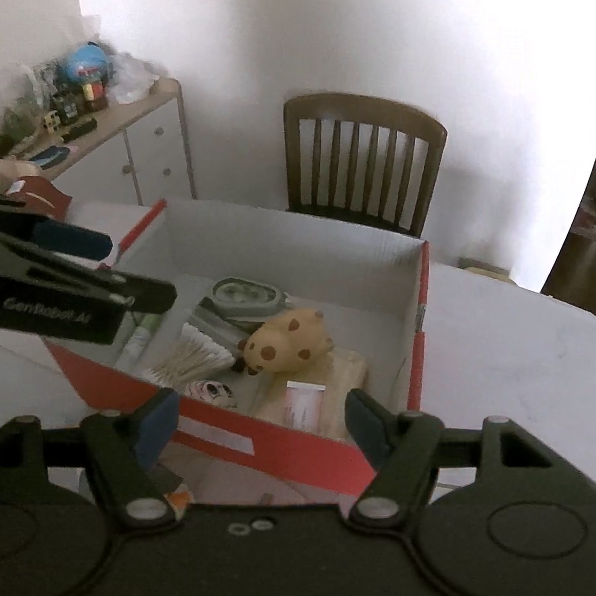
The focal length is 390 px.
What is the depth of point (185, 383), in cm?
33.4
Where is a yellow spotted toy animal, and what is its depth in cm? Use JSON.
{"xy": [288, 345], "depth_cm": 31.6}
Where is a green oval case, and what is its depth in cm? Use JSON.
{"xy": [246, 293], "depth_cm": 42.8}
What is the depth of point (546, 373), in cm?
34.6
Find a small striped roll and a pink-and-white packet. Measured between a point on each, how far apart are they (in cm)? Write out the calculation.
Small striped roll: pixel (214, 391), depth ≈ 32.0 cm
Pink-and-white packet: pixel (304, 403), depth ≈ 28.1 cm
Difference across the image ≈ 7.0 cm
Depth difference = 32.0 - 28.1 = 3.9 cm
Straight-line distance = √(difference across the image² + depth difference²) = √(7.0² + 3.9²) = 8.0 cm
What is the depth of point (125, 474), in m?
0.066
